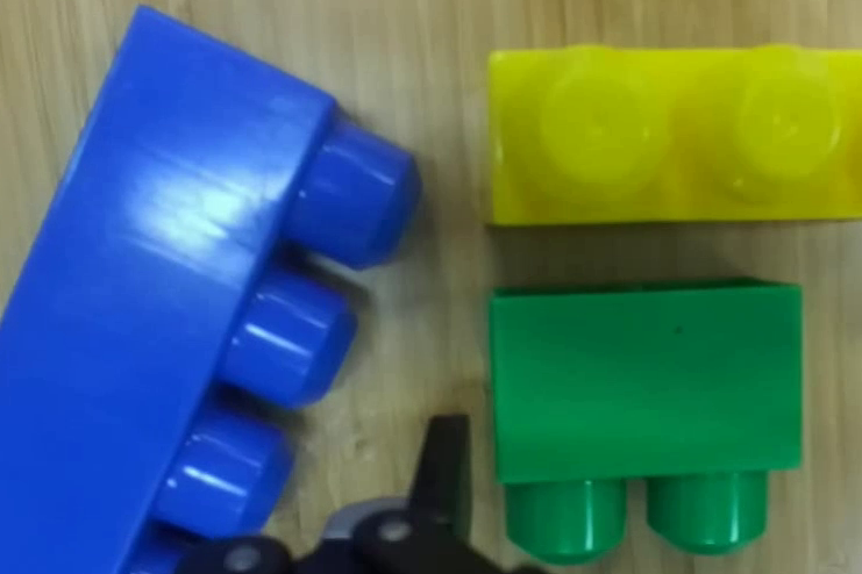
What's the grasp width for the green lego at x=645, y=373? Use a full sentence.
The width across the green lego at x=645, y=373 works out to 60 mm.

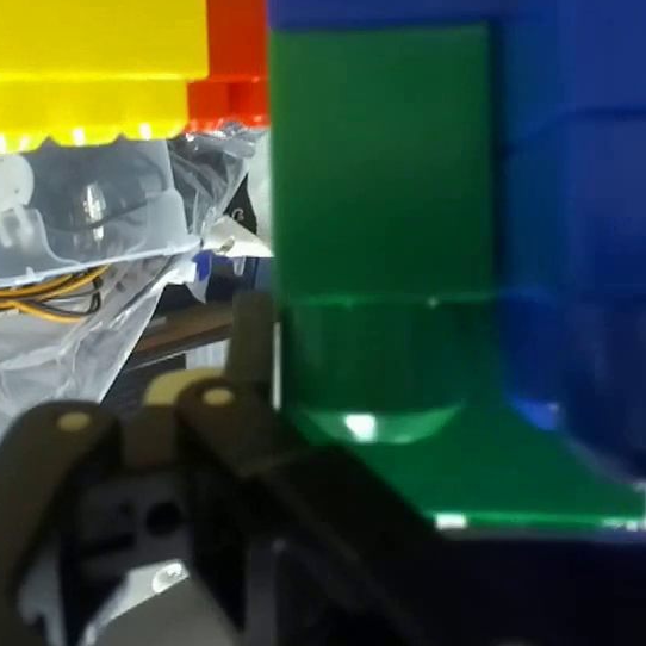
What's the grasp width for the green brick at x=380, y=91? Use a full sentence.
The width across the green brick at x=380, y=91 works out to 33 mm.

